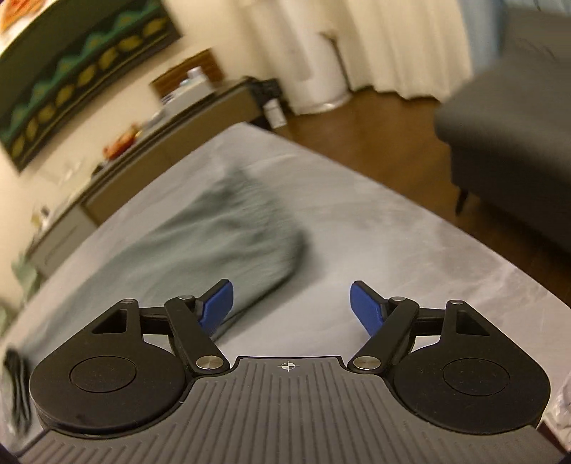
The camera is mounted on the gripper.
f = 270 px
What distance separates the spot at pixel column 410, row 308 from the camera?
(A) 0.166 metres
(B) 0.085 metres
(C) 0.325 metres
B

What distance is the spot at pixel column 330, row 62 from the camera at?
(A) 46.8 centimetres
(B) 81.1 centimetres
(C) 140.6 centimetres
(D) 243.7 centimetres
C

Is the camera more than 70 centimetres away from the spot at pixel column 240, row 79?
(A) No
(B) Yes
B

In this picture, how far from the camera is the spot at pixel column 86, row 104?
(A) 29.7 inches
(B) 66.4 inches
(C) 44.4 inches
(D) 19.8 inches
C

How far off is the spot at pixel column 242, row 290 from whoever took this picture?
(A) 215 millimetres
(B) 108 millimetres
A

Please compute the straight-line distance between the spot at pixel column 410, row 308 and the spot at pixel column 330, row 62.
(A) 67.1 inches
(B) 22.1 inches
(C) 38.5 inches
A

